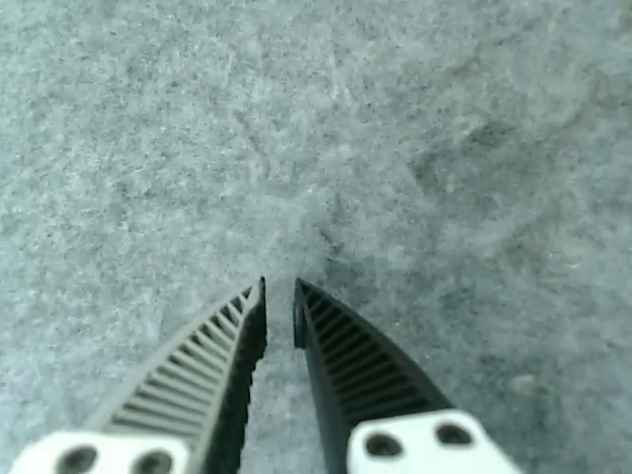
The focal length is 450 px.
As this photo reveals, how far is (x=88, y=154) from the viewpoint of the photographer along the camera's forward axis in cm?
14.5

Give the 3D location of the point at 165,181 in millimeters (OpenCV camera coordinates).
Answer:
(-46, -18, 144)

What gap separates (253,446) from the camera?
13.5cm

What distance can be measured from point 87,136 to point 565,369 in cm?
16.6

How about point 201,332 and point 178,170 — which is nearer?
point 201,332

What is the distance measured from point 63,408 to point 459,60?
16.6cm

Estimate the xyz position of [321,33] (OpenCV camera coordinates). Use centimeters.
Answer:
(0.4, -6.8, 15.0)

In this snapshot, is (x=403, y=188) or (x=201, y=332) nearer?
(x=201, y=332)

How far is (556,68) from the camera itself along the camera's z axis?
0.480ft

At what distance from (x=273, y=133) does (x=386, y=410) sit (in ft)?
0.303

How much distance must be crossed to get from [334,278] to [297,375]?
31 mm

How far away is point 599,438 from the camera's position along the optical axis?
0.437ft

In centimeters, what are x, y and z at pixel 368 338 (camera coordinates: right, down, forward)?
(1.4, 2.4, 10.6)

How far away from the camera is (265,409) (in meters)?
0.136

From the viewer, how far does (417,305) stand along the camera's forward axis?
13.8cm

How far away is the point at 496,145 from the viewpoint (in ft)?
0.471

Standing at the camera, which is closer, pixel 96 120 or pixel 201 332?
pixel 201 332

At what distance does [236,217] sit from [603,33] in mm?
135

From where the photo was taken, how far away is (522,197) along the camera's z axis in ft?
0.463

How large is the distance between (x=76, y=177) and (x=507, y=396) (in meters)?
0.150

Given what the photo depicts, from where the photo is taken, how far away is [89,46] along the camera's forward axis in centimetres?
15.0
